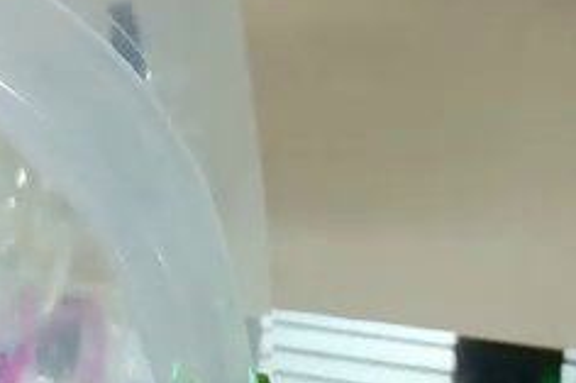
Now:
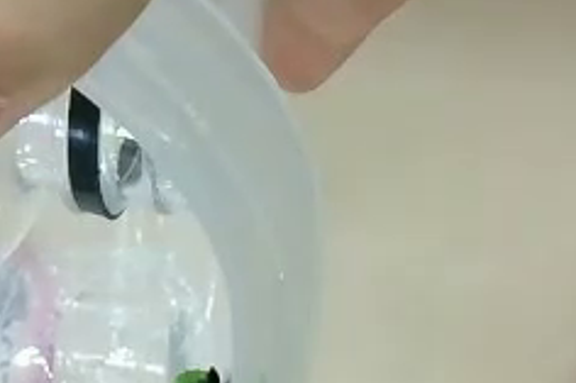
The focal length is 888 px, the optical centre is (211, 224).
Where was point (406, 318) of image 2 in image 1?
[507, 47]
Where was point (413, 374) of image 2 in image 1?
[528, 142]
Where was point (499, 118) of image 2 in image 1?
out of view
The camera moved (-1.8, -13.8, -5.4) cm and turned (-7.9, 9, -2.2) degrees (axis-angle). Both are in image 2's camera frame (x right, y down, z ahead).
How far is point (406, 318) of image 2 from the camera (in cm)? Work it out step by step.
Match in image 1: (507, 47)
Lens distortion: too large to triangulate
Estimated depth ≈ 35.3 cm
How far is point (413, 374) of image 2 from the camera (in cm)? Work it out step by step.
Match in image 1: (528, 142)
Lens distortion: too large to triangulate
Estimated depth ≈ 38.1 cm
